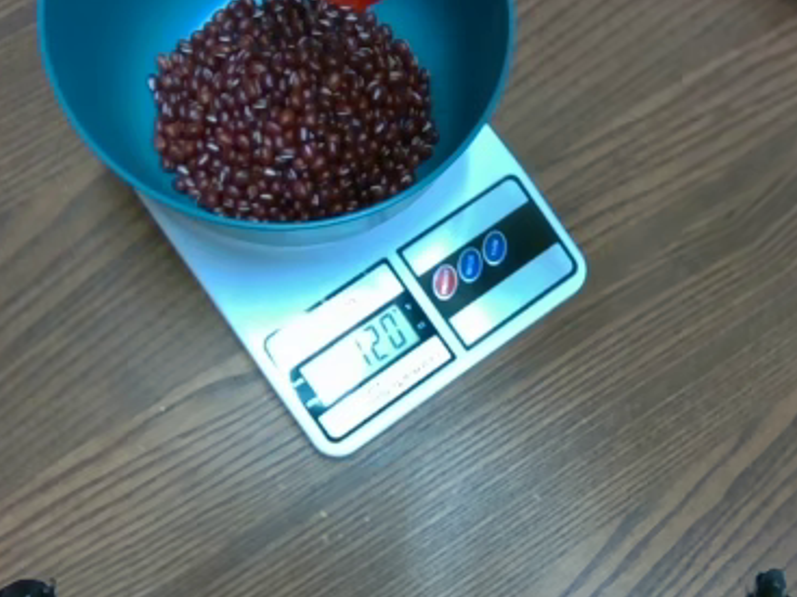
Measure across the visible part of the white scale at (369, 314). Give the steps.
Actual span ≈ 15.0 cm
Edges: (238, 335), (505, 149)
Apparent span = √((505 - 238)² + (335 - 149)²) = 325 px
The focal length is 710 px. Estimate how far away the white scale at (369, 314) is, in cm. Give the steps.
Depth = focal length × actual span / apparent span = 710 × 15.0 / 325 = 32.8 cm
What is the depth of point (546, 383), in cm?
33.5
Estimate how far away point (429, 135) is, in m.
0.300
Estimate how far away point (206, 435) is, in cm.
31.9
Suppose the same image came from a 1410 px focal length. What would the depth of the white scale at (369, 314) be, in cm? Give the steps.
Depth = focal length × actual span / apparent span = 1410 × 15.0 / 325 = 65.1 cm
